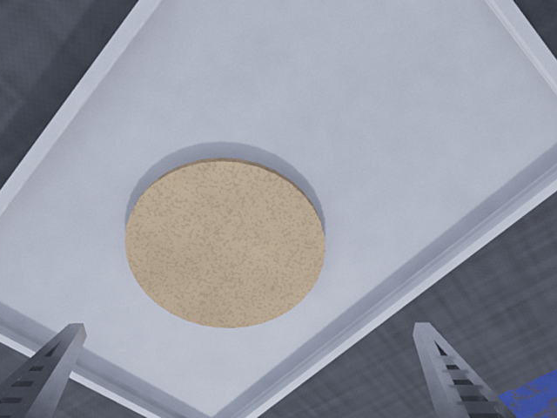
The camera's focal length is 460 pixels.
shallower of the tray at (305, 103) and point (393, 273): The tray at (305, 103).
distance from the coaster at (224, 243) to the tray at (305, 103): 6.9 cm.
camera depth of the coaster at (224, 243): 20.0 cm.
